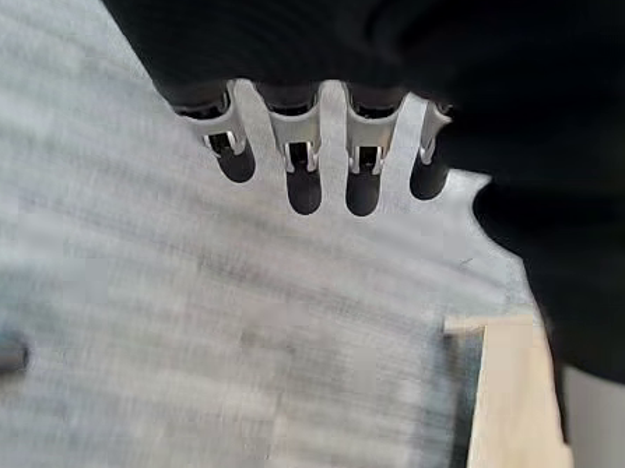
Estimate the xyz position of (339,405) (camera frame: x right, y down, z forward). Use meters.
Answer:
(0.036, 0.233, 0.576)

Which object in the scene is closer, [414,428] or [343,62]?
[343,62]

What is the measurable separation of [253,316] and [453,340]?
320 mm

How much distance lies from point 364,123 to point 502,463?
0.522 meters

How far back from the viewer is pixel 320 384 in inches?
22.46

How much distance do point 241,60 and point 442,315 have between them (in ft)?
2.074

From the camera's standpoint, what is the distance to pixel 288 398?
21.76 inches

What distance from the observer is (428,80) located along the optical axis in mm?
66

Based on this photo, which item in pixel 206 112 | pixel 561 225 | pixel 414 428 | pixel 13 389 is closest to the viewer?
pixel 561 225

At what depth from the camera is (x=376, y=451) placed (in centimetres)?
58.7

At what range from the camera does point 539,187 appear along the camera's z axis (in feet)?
0.206

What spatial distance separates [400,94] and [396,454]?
0.612 m

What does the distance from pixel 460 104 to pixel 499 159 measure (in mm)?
10

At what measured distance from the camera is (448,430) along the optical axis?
2.088 ft

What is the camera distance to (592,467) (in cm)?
8.1

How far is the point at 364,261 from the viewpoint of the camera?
0.616 metres

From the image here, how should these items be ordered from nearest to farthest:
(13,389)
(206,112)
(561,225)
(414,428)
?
1. (561,225)
2. (206,112)
3. (13,389)
4. (414,428)

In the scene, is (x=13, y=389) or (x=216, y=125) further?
(x=13, y=389)

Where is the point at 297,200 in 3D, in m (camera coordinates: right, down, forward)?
(-0.007, -0.015, 0.198)

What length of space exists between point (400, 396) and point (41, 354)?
1.467ft

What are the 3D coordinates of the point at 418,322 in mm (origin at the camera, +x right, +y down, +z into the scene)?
(160, 132, 638)

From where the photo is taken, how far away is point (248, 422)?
1.743ft

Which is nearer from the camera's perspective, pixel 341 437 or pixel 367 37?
pixel 367 37
